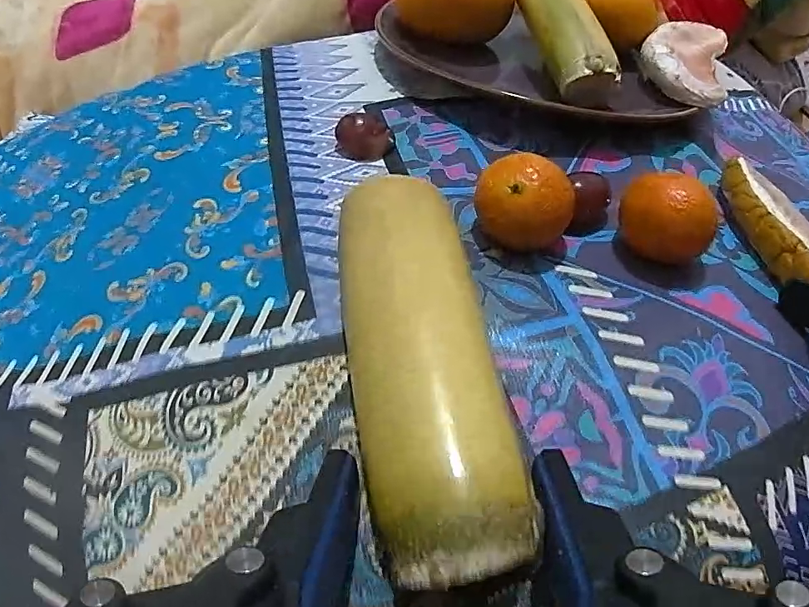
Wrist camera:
the small orange seen at 521,194 real width: 3.3 cm.
the small orange seen at 521,194/the purple plate seen at 508,70 farther from lens: The purple plate.
lens-to-colourful blanket seen at 114,2 distance: 35.6 cm.
